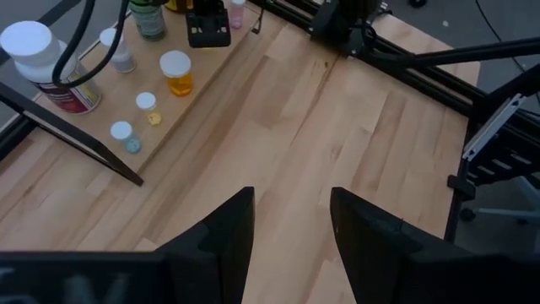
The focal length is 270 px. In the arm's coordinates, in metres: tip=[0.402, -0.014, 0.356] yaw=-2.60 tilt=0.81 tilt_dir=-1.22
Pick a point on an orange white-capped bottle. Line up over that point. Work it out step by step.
Orange white-capped bottle: at (175, 74)
Spot straight below the gripper: (233, 264)
Offset right in the image: about -0.110 m
Offset up in the image: about 0.254 m
Image right, in the arm's axes = (cos(yaw), sin(yaw)) = (cos(-2.60), sin(-2.60)) = (-0.857, -0.516)
Image up, in the arm's axes = (-sin(yaw), cos(yaw)) = (0.516, -0.857)
Move = offset right * image right + offset up * image up = -0.110 * (-0.857, -0.516) + 0.254 * (0.516, -0.857) = (0.225, -0.161) m
Goal = tip + move = (0.402, -0.014) + (0.225, -0.161) = (0.627, -0.175) m
Distance to move = sqrt(0.225^2 + (-0.161)^2) = 0.277 m
Lined up to begin with (within 0.02 m)? 0.277 >= 0.02, so no
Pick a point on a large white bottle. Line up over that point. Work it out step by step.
Large white bottle: at (46, 67)
Spot straight below the gripper: (233, 264)
Offset right in the image: about -0.252 m
Offset up in the image: about 0.209 m
Image right, in the arm's axes = (cos(yaw), sin(yaw)) = (cos(-2.60), sin(-2.60)) = (-0.857, -0.516)
Image up, in the arm's axes = (-sin(yaw), cos(yaw)) = (0.516, -0.857)
Move = offset right * image right + offset up * image up = -0.252 * (-0.857, -0.516) + 0.209 * (0.516, -0.857) = (0.324, -0.049) m
Goal = tip + move = (0.402, -0.014) + (0.324, -0.049) = (0.726, -0.063) m
Distance to move = sqrt(0.324^2 + (-0.049)^2) = 0.328 m
Lined up to begin with (within 0.02 m)? 0.328 >= 0.02, so no
